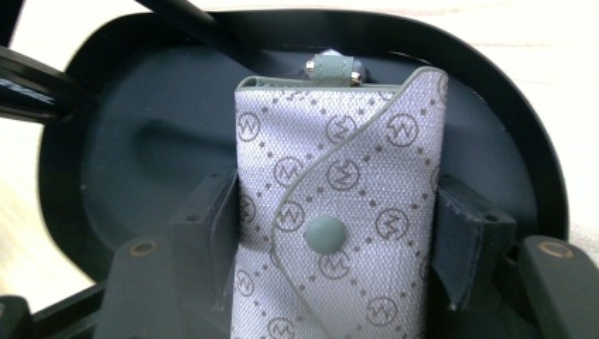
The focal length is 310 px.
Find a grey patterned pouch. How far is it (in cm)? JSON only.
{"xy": [339, 205], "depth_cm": 8.0}
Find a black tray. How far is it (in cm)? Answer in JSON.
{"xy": [493, 106], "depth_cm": 10.6}
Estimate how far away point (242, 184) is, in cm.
8.8
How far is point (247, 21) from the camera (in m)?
0.142
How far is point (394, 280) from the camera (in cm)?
8.1
